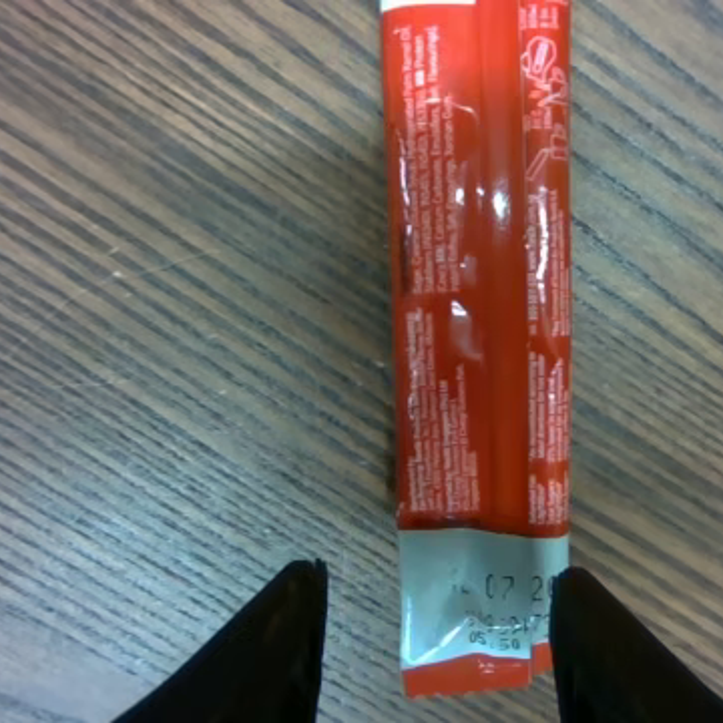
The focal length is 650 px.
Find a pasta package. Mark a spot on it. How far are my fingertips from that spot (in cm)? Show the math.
Where the fingertips would meet: at (440, 598), depth ≈ 9.5 cm
Pasta package: at (472, 51), depth ≈ 9.8 cm
Forward = object depth − fingertip depth = 9.8 − 9.5 = 0.3 cm
Right of the fingertips ≈ 0.5 cm
Down from the fingertips ≈ -8.1 cm
Distance = √(forward² + right² + down²) = √(0.3² + 0.5² + (-8.1)²) = 8.1 cm
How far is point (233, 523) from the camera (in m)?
0.119
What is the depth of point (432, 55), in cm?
9.9
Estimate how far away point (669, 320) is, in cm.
11.5
